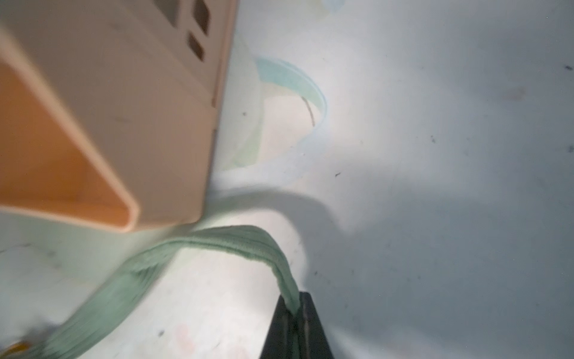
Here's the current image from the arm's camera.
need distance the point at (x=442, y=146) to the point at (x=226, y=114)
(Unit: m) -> about 0.12 meters
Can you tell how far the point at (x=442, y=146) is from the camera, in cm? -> about 11 centimeters
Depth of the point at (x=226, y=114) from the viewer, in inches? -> about 5 inches
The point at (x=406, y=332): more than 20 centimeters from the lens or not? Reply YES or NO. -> NO
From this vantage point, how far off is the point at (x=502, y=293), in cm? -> about 10 centimeters
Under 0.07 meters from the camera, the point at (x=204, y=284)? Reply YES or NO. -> NO
